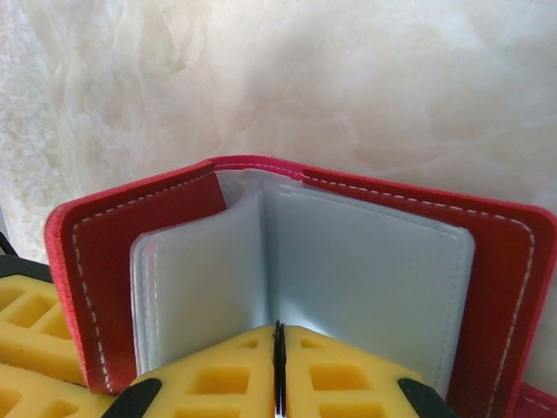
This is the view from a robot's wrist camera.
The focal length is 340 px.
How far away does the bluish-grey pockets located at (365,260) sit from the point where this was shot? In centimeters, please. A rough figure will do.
8 centimetres
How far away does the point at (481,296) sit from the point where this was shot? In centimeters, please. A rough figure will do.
7 centimetres
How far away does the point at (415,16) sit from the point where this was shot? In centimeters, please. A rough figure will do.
7 centimetres
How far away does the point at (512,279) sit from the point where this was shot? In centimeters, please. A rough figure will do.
6 centimetres
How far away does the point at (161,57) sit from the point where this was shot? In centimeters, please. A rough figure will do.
14 centimetres
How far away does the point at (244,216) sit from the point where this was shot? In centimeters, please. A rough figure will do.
9 centimetres
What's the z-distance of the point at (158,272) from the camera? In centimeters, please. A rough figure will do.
7 centimetres
